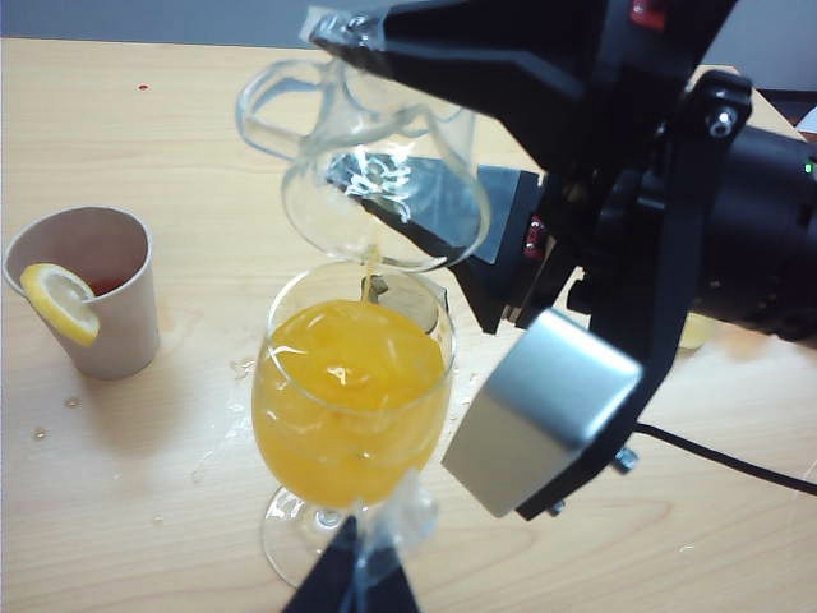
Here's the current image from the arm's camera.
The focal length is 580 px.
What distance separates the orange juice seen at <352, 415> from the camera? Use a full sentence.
The orange juice seen at <352, 415> is at a depth of 193 mm.
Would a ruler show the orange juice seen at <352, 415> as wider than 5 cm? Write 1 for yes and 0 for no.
1
